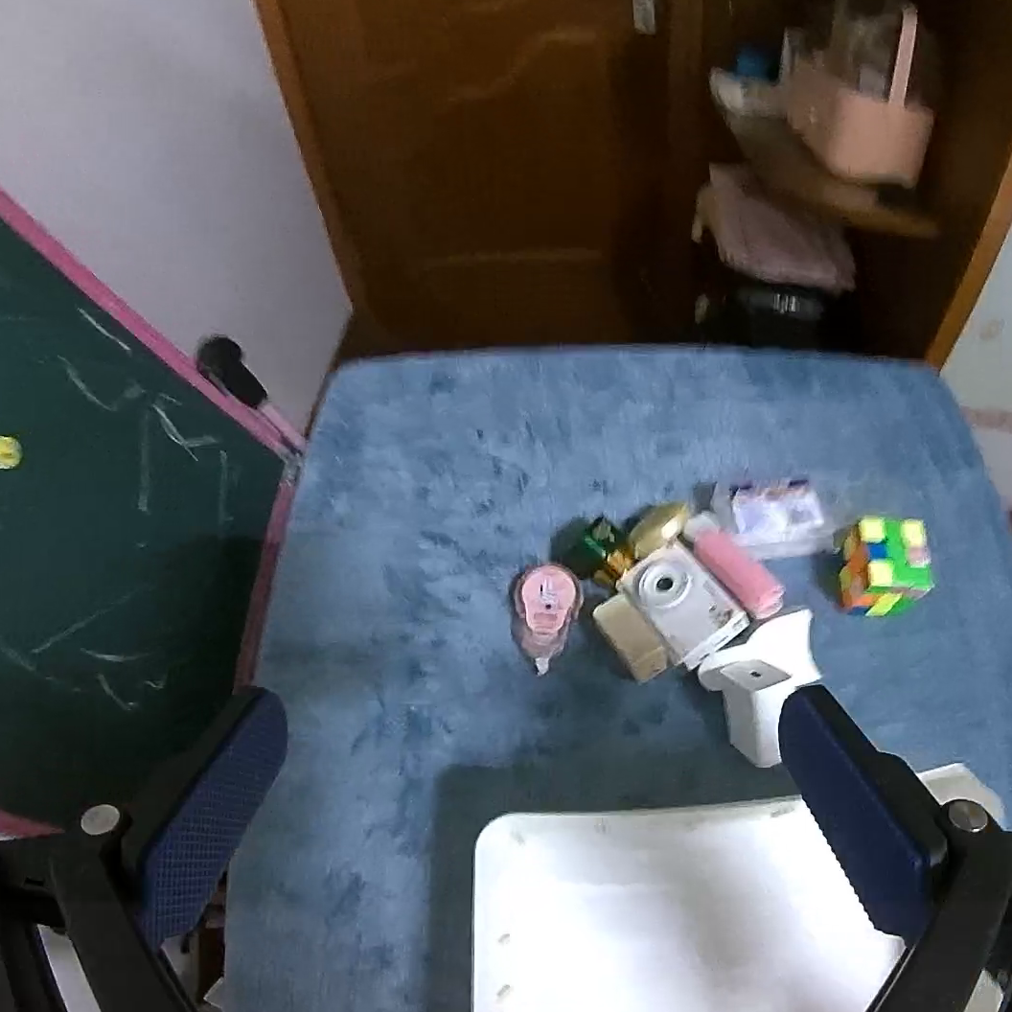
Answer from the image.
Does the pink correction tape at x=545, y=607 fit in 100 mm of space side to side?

Yes.

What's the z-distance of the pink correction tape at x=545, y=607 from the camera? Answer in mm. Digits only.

405

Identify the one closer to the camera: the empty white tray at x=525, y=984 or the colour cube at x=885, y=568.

empty white tray

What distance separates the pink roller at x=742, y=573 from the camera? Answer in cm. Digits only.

36.4

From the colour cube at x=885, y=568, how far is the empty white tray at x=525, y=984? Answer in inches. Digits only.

14.3

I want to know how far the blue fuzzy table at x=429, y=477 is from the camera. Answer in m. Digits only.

0.488

